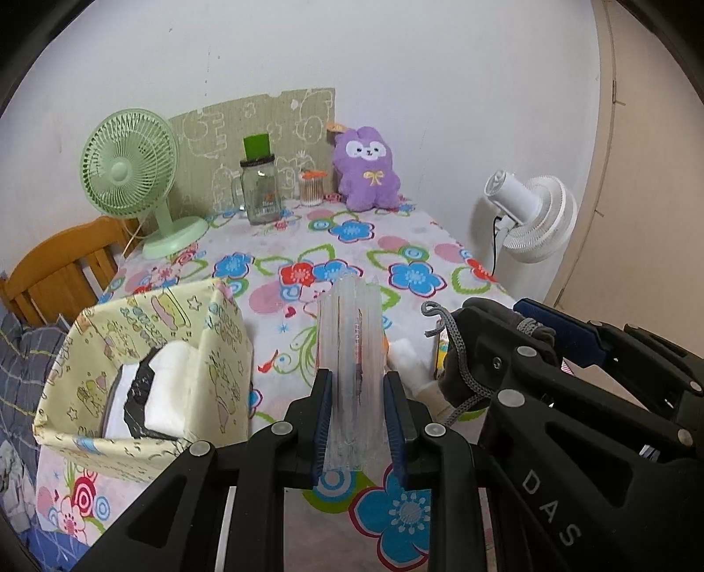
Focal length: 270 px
The depth of the spot at pixel (236, 317) is 22.7 cm.
The depth of the spot at pixel (570, 258) is 93.7 cm.
The depth of the spot at pixel (250, 264) is 40.6 cm.
